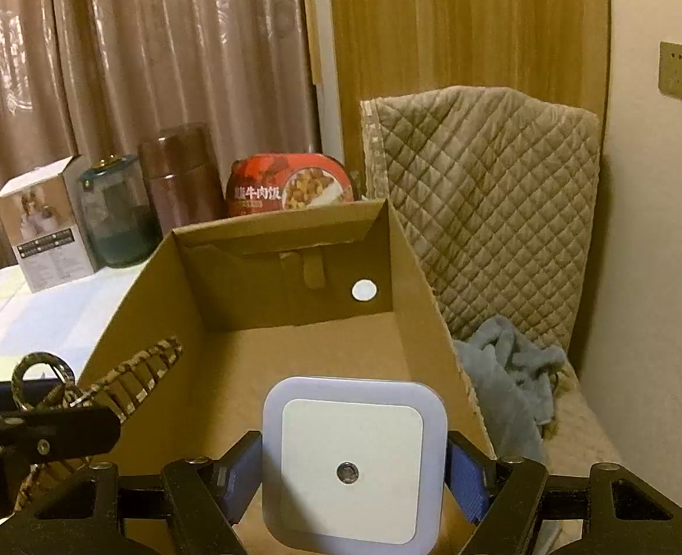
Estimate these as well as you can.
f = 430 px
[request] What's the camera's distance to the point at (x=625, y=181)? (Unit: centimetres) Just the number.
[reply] 66.9
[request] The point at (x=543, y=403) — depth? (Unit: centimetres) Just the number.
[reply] 65.1
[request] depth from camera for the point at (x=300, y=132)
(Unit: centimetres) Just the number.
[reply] 146.8
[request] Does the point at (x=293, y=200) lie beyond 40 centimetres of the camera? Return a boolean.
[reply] True
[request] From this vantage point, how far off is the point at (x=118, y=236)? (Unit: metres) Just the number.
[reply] 0.616
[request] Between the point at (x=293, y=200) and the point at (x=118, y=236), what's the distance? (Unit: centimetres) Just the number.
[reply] 28.2
